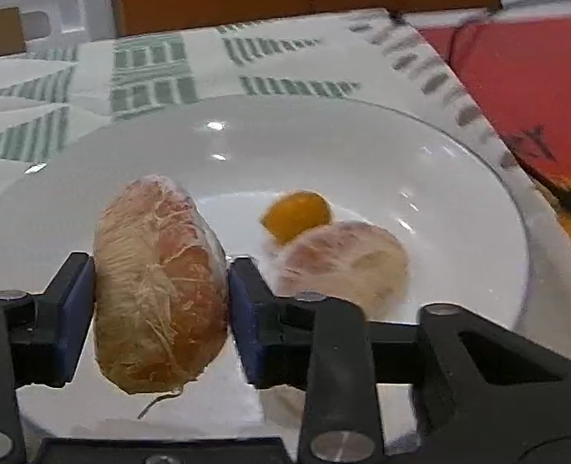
Relative to the camera, the peeled pomelo wedge at pixel (x=157, y=285) sits at a depth of 125 mm.
The depth of the white plate at pixel (x=459, y=170) is 249 mm.
From where the picture was taken, the spot at pixel (x=348, y=112) is about 287 mm away.
Measured from the camera, the small orange fruit at pixel (x=296, y=215) is 254 mm away.
